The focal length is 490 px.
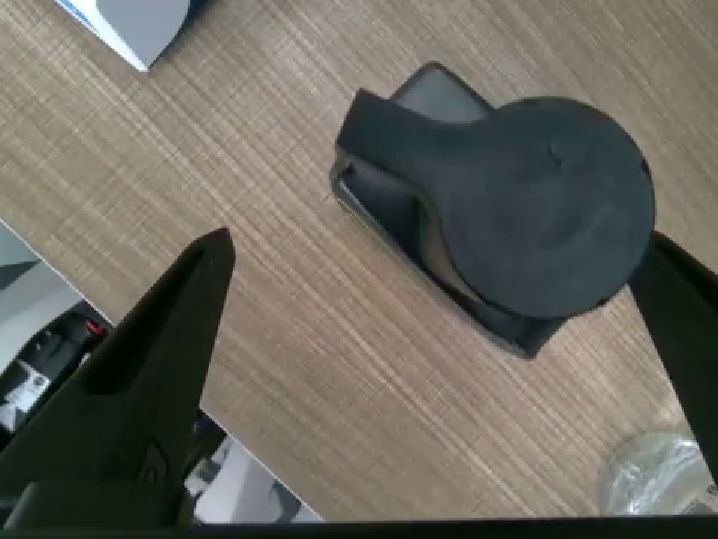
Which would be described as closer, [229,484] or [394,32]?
[394,32]

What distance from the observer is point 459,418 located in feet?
0.667

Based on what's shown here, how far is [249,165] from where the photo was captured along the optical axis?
19.4cm

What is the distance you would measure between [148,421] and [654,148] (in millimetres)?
212

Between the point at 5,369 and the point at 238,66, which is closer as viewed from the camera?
the point at 238,66

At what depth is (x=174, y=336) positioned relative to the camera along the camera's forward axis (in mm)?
88

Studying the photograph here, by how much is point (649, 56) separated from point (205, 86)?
0.598ft

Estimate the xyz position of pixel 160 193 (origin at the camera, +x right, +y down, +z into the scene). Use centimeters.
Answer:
(-7.7, -3.0, 19.4)

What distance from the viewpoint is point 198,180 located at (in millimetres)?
194

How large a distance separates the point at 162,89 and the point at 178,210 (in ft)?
0.155

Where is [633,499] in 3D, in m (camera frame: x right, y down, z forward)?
(0.120, 0.101, 0.205)

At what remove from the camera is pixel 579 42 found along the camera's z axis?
0.194 metres

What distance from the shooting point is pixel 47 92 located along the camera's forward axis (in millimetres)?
191

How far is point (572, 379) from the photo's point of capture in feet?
0.668

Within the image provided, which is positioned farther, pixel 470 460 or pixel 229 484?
pixel 229 484

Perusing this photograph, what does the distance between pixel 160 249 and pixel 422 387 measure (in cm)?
11.9

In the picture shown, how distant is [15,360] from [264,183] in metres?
0.703

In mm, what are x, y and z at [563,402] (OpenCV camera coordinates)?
(88, 57, 204)

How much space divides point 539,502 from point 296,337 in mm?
128

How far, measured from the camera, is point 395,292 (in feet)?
0.653

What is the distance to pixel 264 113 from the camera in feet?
0.634
